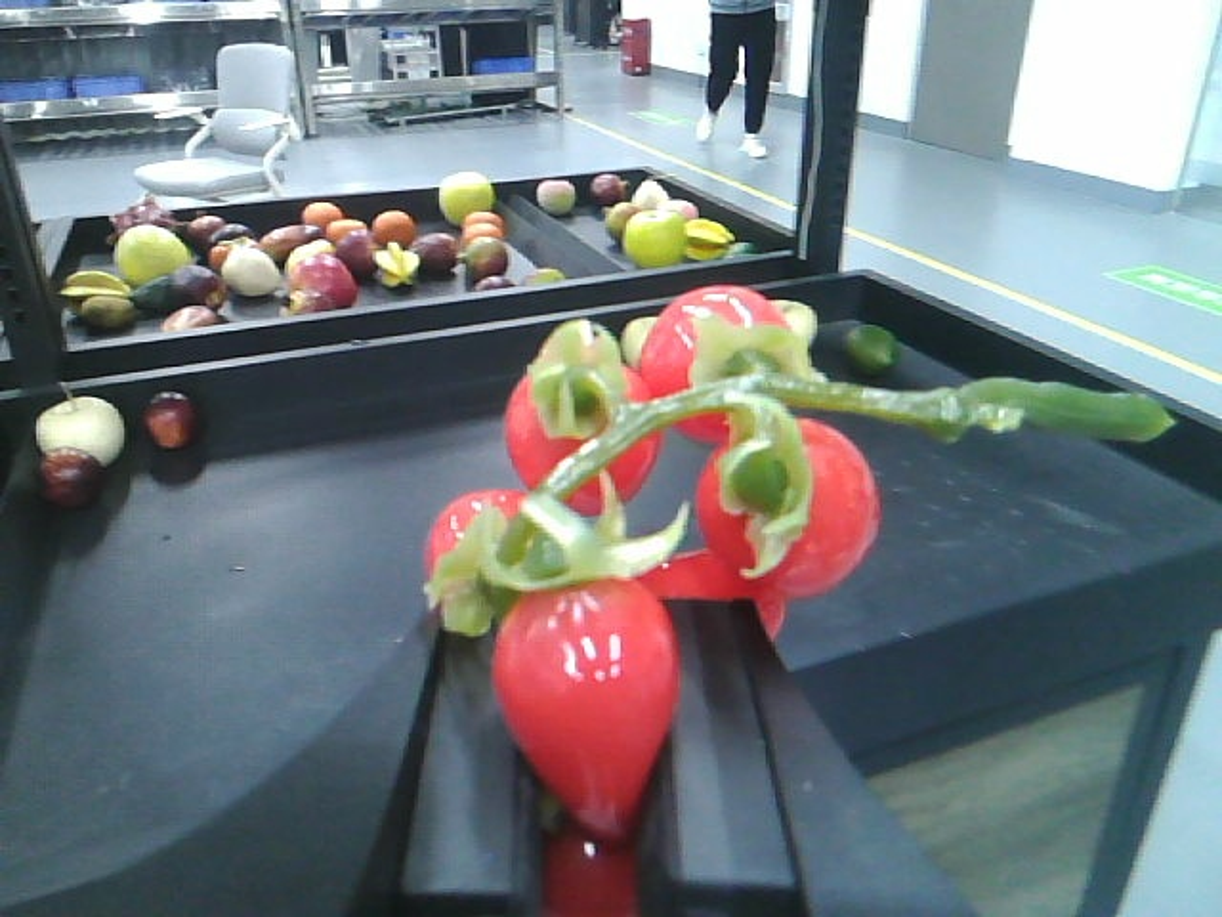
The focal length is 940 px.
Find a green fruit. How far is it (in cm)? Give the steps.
Location: (149, 253)
Edges: (117, 265), (177, 237)
Size in the image = √((177 - 117)² + (265 - 237)²) = 66 px
Physical size ≈ 10.0 cm
Depth = focal length × physical size / size in the image = 940 × 10.0 / 66 = 142.4 cm
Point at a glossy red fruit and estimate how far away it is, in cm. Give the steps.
Location: (587, 654)
Edges: (586, 585), (586, 830)
Size in the image = 830 - 585 = 245 px
Physical size ≈ 2.3 cm
Depth = focal length × physical size / size in the image = 940 × 2.3 / 245 = 8.8 cm
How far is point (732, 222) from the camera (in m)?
1.764
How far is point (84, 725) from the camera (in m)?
0.692
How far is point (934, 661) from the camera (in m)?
0.691
